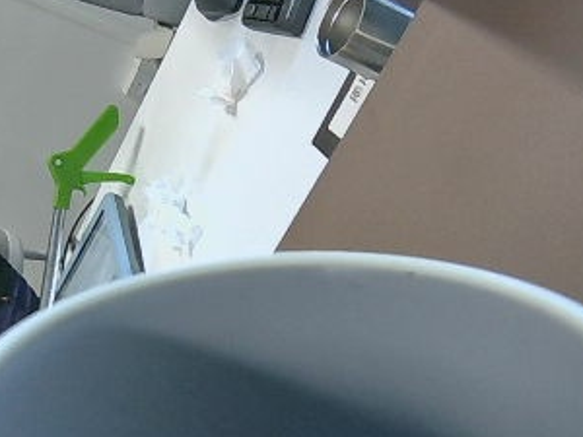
(1) Find which of the surface at (286, 381) and the surface at (142, 142) lies farther from the camera.
Solution: the surface at (142, 142)
(2) Depth order question: does the surface at (494, 94) come after the surface at (82, 241) going away from the camera?
Solution: no
(3) distance the surface at (494, 94) and the surface at (142, 142)
No need to be exact. Say it as you would aloud.
Solution: seven hundred ninety-six millimetres
(4) Compare the depth of the surface at (146, 134) and the surface at (203, 282); which is closer to the camera?
Solution: the surface at (203, 282)
(5) If I drew a straight line from the surface at (146, 134) to the surface at (82, 241), how long would it be? No need to be exact. Say it as you would aloud.
Solution: one hundred seventy-three millimetres
